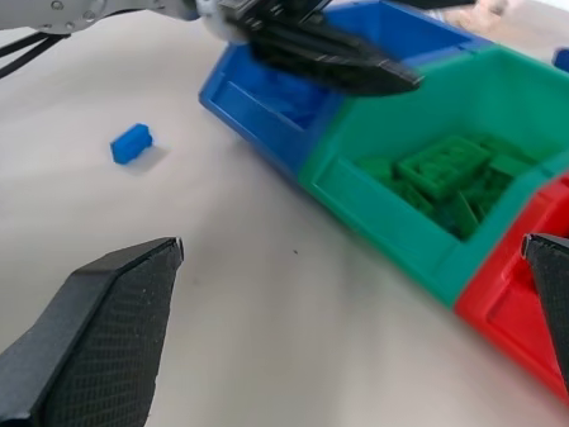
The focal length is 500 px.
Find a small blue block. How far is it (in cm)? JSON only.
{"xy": [137, 140], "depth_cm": 35.0}
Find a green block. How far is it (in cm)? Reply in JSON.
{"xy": [494, 91], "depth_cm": 35.6}
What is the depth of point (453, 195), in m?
0.312
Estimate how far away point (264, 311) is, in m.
0.256
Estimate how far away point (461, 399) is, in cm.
22.1
